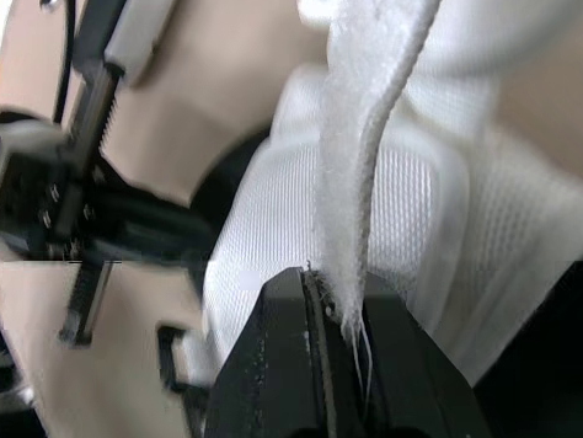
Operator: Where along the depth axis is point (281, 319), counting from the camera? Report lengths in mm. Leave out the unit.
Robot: 68
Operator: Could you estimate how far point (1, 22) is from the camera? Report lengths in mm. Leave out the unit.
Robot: 573
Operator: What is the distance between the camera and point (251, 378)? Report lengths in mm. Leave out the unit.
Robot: 61
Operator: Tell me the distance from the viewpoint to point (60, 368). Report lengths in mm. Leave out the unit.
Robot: 317
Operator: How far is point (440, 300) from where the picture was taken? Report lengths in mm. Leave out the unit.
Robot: 91
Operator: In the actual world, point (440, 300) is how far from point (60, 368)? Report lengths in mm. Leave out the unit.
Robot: 304
